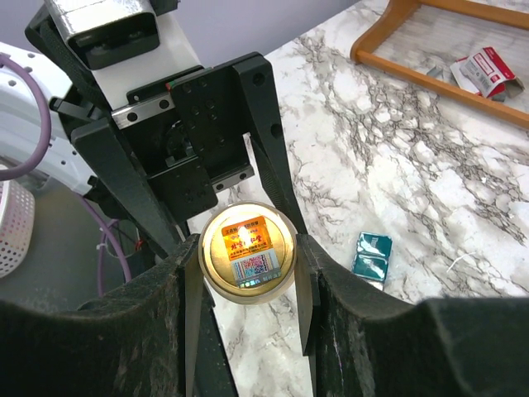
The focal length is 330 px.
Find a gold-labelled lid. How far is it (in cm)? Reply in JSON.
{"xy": [246, 255], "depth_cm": 12.6}
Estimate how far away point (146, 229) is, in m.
0.185
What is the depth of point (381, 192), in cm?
45.0
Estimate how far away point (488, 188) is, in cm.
40.5
